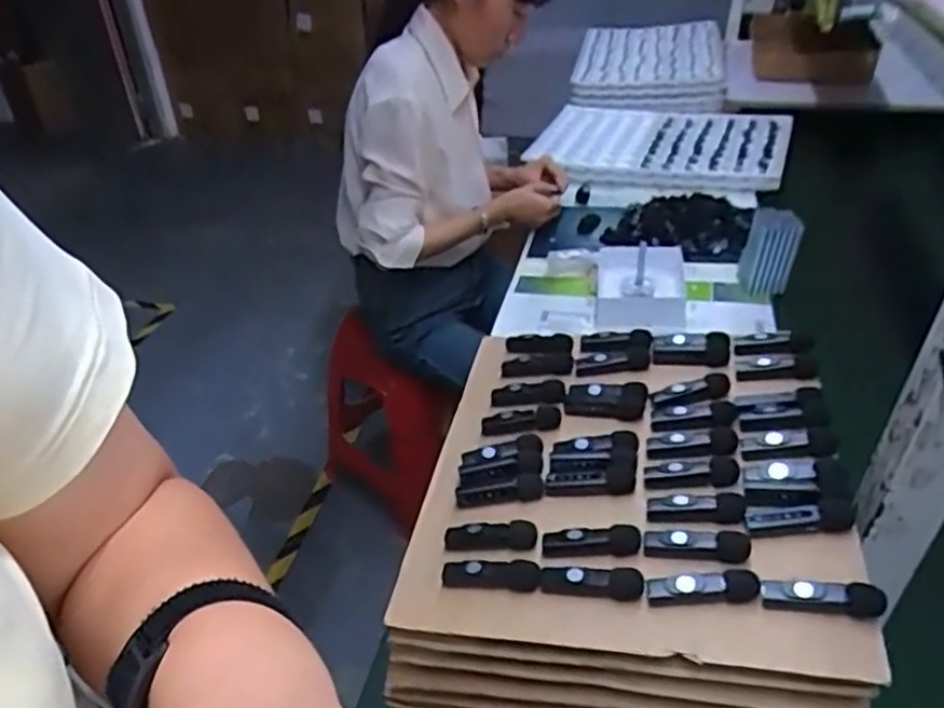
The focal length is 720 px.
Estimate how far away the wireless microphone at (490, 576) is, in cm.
48.8
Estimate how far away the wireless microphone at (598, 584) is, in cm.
46.6
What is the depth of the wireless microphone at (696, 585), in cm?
44.5
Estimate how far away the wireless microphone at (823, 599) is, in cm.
42.5
